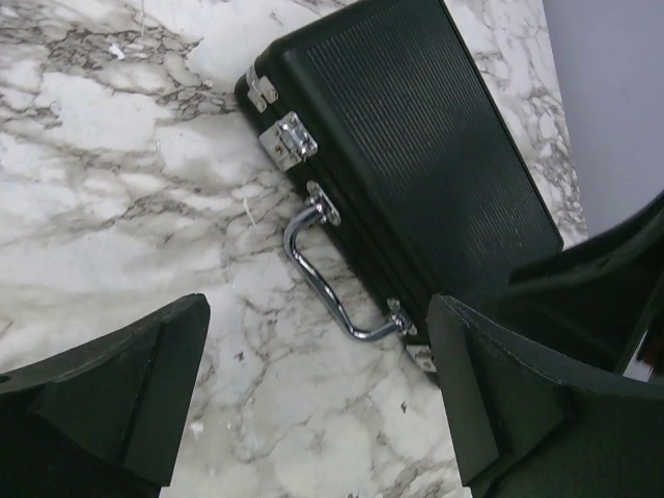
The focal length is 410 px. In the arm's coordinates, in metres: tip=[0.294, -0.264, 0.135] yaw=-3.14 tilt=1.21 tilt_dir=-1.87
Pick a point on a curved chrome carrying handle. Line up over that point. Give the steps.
Curved chrome carrying handle: at (322, 212)
Spot straight below the gripper: (197, 322)
Error right in the image ≈ 0.067 m
Error up in the image ≈ 0.074 m
Image right, in the arm's axes = (cos(yaw), sin(yaw)) = (cos(-3.14), sin(-3.14)) = (-1.000, -0.002)
Image up, in the arm's axes = (-sin(yaw), cos(yaw)) = (0.002, -1.000)
Move = error right * image right + error up * image up = 0.067 * (-1.000, -0.002) + 0.074 * (0.002, -1.000) = (-0.067, -0.074) m
New position = tip + move = (0.294, -0.264) + (-0.067, -0.074) = (0.227, -0.338) m
Length of the move = sqrt((-0.067)^2 + (-0.074)^2) = 0.100 m
Lined up already (within 0.02 m)? 0.100 >= 0.02, so no
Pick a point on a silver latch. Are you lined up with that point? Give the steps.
Silver latch: at (286, 140)
Spot straight below the gripper: (197, 322)
Error right in the image ≈ 0.032 m
Error up in the image ≈ 0.112 m
Image right, in the arm's axes = (cos(yaw), sin(yaw)) = (cos(-3.14), sin(-3.14)) = (-1.000, -0.002)
Image up, in the arm's axes = (-sin(yaw), cos(yaw)) = (0.002, -1.000)
Move = error right * image right + error up * image up = 0.032 * (-1.000, -0.002) + 0.112 * (0.002, -1.000) = (-0.032, -0.112) m
New position = tip + move = (0.294, -0.264) + (-0.032, -0.112) = (0.262, -0.376) m
Length of the move = sqrt((-0.032)^2 + (-0.112)^2) = 0.116 m
Lined up (within 0.02 m)? 0.116 >= 0.02, so no
